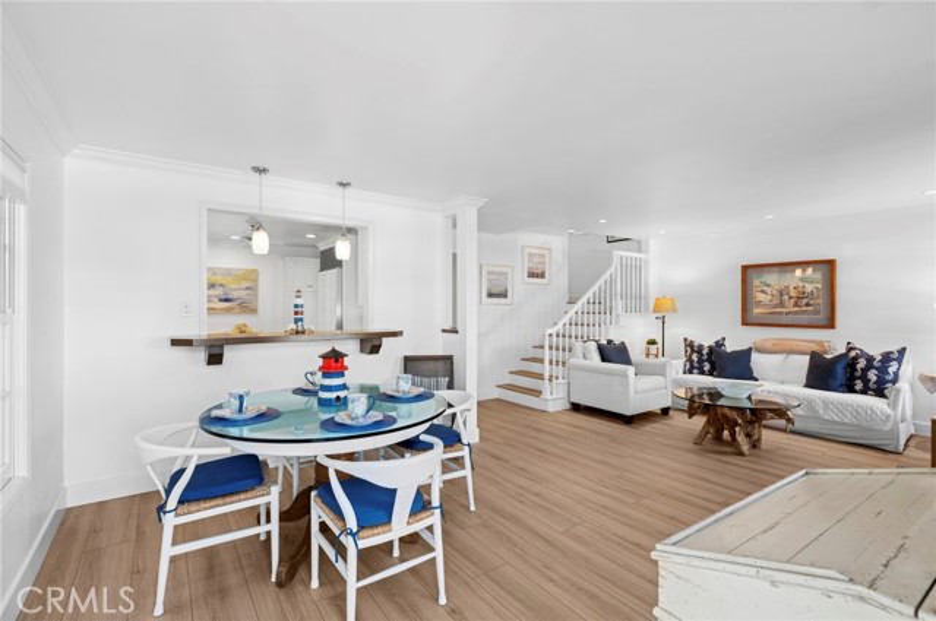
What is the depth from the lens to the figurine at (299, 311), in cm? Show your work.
Edges: (297, 288), (299, 334)
Real span across the view ≈ 39.1 cm
Span in the image = √((299 − 297)² + (334 − 288)²) = 46 px
Focal length ≈ 420 px
Depth = focal length × real span ÷ span in the image = 420 × 39.1 ÷ 46 = 357.0 cm
